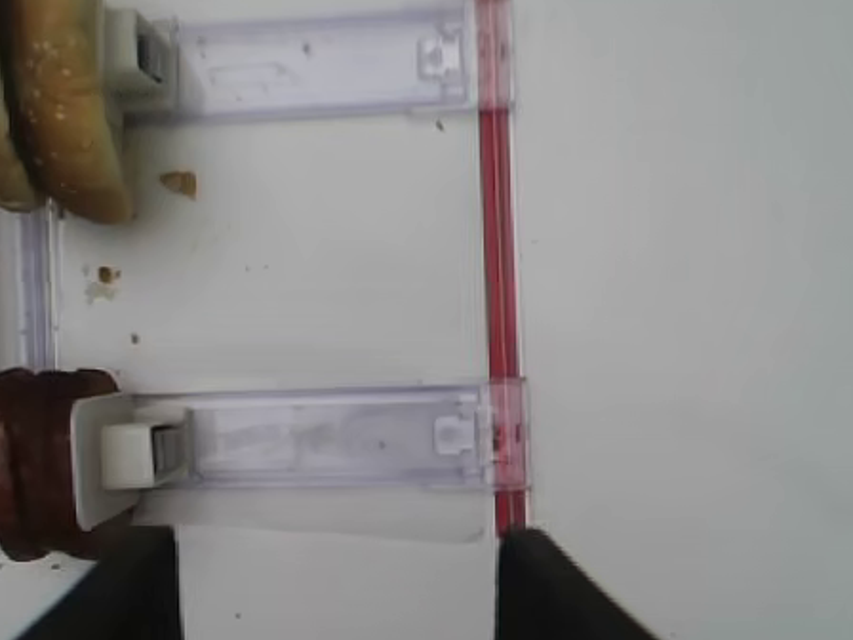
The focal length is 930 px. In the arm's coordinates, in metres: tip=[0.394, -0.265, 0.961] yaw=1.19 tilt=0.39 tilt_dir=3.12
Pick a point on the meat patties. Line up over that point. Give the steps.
Meat patties: at (33, 465)
Spot straight below the gripper: (418, 432)
Gap right in the picture ≈ -0.111 m
Gap up in the picture ≈ -0.005 m
Picture right, in the arm's axes = (cos(yaw), sin(yaw)) = (cos(1.19), sin(1.19)) = (0.372, 0.928)
Picture up, in the arm's axes = (-sin(yaw), cos(yaw)) = (-0.928, 0.372)
Move = gap right × picture right + gap up × picture up = -0.111 × (0.372, 0.928) + (-0.005) × (-0.928, 0.372) = (-0.037, -0.105) m
Target = tip + move = (0.394, -0.265) + (-0.037, -0.105) = (0.357, -0.370) m
Length of the move = √((-0.037)² + (-0.105)²) = 0.111 m
Lined up already (within 0.02 m)? 0.111 ≥ 0.02, so no
